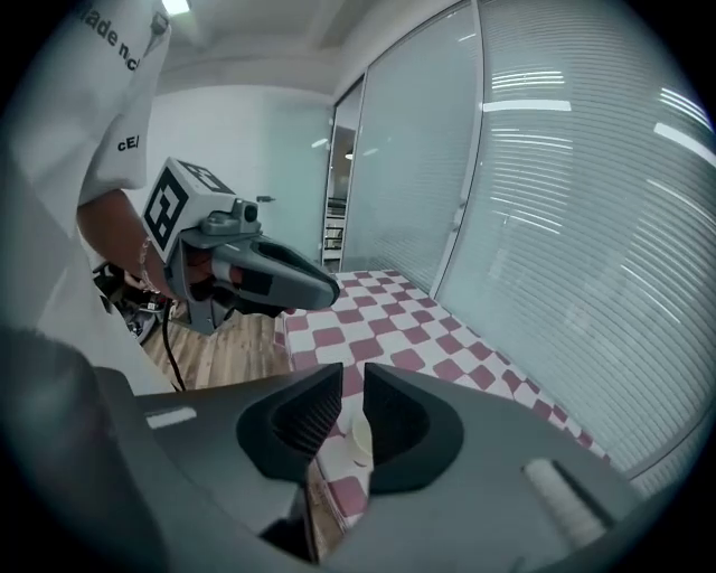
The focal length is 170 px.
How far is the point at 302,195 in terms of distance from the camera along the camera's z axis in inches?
90.26

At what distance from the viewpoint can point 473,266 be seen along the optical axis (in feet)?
1.881

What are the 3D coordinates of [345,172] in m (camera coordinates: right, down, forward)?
(-0.150, -1.723, 2.391)

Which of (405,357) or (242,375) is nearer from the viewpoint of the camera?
(405,357)

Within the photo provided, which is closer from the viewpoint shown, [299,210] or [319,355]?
[319,355]

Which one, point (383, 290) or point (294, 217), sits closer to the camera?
point (383, 290)

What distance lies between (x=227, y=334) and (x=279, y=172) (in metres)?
2.113

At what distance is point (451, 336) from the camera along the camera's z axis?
52.0cm

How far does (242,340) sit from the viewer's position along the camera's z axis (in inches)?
51.96

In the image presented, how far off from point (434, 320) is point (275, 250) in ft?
1.924

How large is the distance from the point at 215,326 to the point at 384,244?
1.058 meters

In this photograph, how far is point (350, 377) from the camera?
1.179 feet

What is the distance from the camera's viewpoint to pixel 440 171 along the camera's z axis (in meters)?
0.640

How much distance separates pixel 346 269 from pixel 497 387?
5.009 feet

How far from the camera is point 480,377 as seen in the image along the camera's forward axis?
14.72 inches

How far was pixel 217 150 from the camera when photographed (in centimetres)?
147.4

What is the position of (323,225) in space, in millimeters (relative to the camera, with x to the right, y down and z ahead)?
(-501, -929, 2655)
